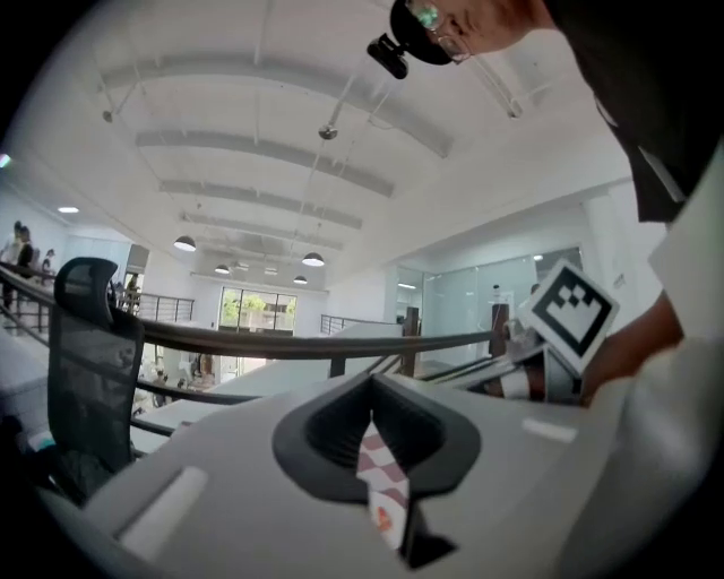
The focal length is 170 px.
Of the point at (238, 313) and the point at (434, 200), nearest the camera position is the point at (434, 200).
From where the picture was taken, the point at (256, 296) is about 5.0 metres away.
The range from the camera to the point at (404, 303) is 4.2 metres.
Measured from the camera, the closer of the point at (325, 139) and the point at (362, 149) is the point at (325, 139).
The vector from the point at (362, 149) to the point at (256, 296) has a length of 5.1 metres.
